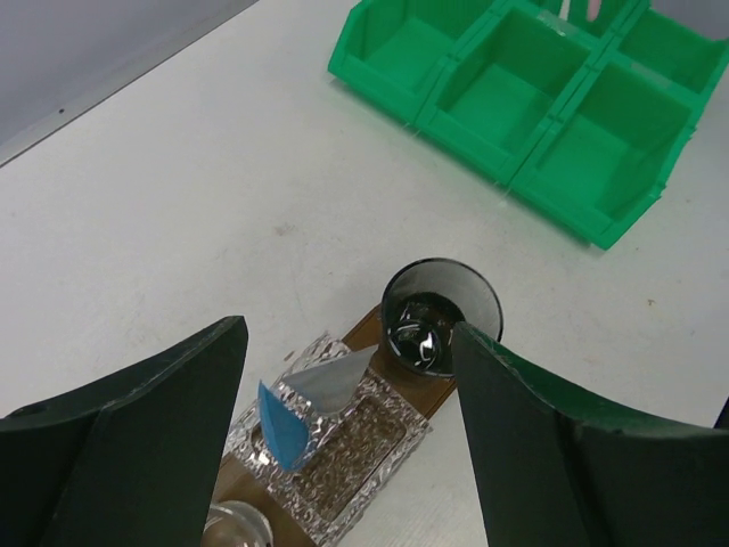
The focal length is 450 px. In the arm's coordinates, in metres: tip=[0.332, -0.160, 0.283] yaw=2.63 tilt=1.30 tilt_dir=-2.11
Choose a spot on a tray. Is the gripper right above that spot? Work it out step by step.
Tray: at (426, 396)
Spot straight below the gripper: (337, 384)
Offset right in the picture ~ 0.080 m
Offset up in the picture ~ 0.017 m, ignoring height (the point only appears below the landing spot because of the viewpoint)
Picture right, in the arm's axes = (cos(yaw), sin(yaw)) = (cos(2.63), sin(2.63)) = (-0.872, 0.490)
Picture up, in the arm's axes = (-sin(yaw), cos(yaw)) = (-0.490, -0.872)
Move = offset right * picture right + offset up * picture up = 0.080 * (-0.872, 0.490) + 0.017 * (-0.490, -0.872) = (-0.078, 0.024) m
New position = tip + move = (0.332, -0.160) + (-0.078, 0.024) = (0.254, -0.136) m
Distance to move = sqrt((-0.078)**2 + 0.024**2) = 0.082 m
Lined up (within 0.02 m)? 0.082 >= 0.02, so no
